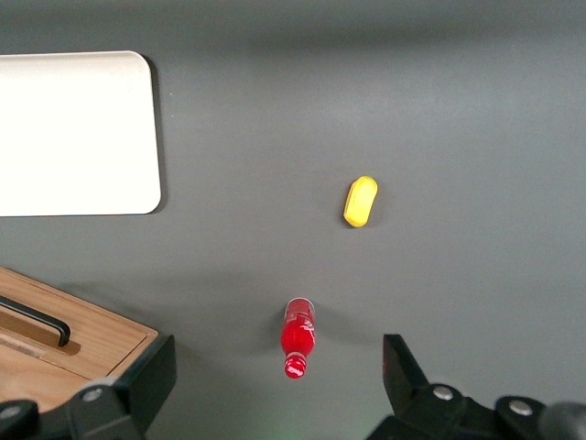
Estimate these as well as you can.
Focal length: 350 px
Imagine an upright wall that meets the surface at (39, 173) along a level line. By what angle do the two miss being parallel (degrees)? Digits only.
90
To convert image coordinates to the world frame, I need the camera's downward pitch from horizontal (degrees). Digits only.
81
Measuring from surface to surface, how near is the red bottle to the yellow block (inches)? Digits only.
6.1
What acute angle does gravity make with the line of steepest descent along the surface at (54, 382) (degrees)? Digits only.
10
